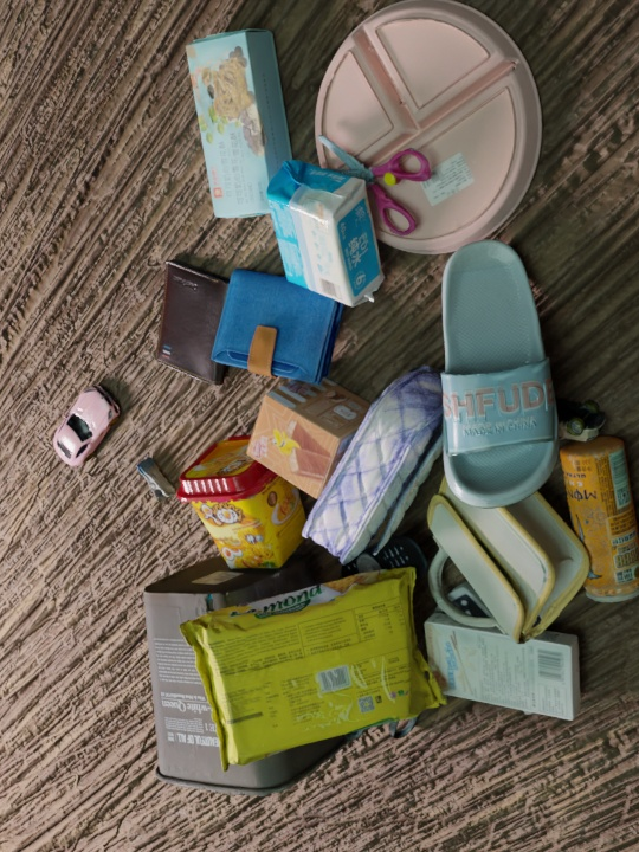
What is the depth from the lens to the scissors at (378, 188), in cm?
101.8
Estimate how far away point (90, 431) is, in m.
1.327
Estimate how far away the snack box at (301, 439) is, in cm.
112.3
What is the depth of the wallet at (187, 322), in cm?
121.1
